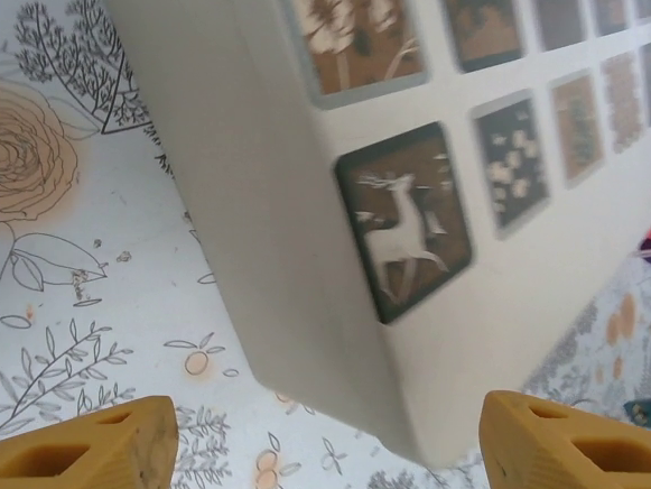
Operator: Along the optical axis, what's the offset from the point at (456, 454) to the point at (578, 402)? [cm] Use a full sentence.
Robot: From the viewpoint, the point at (578, 402) is farther than the point at (456, 454) by approximately 24.7 cm.
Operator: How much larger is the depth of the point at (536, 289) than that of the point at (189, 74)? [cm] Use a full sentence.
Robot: The depth of the point at (536, 289) minus the depth of the point at (189, 74) comes out to 2.4 cm.
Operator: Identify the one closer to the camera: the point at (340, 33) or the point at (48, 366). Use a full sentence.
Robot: From the camera's viewpoint, the closer of the point at (340, 33) and the point at (48, 366) is the point at (340, 33).
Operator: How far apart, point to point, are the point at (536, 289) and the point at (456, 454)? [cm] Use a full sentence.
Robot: The estimated distance from the point at (456, 454) to the point at (536, 289) is 5.9 cm.
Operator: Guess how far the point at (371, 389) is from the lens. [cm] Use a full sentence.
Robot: The point at (371, 389) is at a depth of 10.7 cm.
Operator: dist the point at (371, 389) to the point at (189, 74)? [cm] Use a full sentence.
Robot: Measured point to point, the point at (371, 389) and the point at (189, 74) are 9.4 cm apart.
